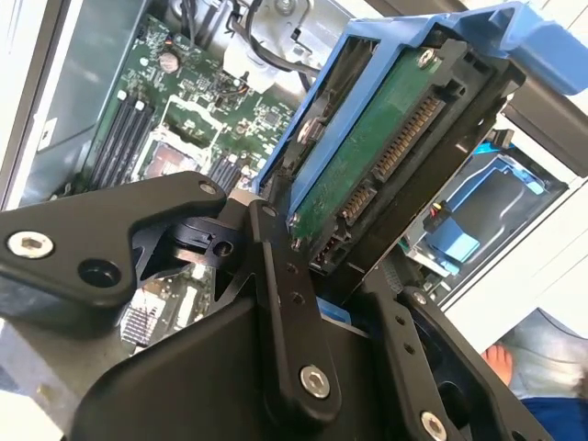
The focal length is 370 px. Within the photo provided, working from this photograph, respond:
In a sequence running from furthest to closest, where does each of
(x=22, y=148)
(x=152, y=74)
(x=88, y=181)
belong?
(x=88, y=181), (x=152, y=74), (x=22, y=148)

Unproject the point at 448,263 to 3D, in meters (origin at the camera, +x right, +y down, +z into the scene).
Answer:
(0.155, 0.044, 0.360)

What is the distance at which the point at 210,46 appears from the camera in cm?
40.8

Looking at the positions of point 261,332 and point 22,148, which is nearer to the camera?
point 261,332

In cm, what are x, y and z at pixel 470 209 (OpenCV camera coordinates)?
(20.1, -1.1, 40.8)

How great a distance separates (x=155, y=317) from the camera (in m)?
0.507

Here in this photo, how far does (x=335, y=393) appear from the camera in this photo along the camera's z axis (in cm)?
6.6

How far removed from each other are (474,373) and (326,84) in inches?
5.02

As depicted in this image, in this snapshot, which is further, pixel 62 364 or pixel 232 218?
pixel 232 218

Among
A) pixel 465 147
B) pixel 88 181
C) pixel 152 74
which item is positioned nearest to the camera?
pixel 465 147

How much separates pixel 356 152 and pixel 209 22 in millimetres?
368

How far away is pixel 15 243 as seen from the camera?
0.063m

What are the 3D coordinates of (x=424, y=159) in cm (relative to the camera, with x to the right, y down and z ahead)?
(3.6, -1.6, 9.9)

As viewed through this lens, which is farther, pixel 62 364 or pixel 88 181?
pixel 88 181

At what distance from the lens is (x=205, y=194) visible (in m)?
0.107

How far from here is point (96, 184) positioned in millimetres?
463

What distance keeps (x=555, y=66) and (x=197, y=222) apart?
3.67 inches

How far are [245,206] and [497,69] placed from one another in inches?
3.18

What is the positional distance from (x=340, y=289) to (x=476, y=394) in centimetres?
4.6

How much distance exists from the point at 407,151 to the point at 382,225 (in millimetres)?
23

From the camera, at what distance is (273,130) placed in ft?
1.440

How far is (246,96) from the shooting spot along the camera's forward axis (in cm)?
41.9

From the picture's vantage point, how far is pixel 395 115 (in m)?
0.102
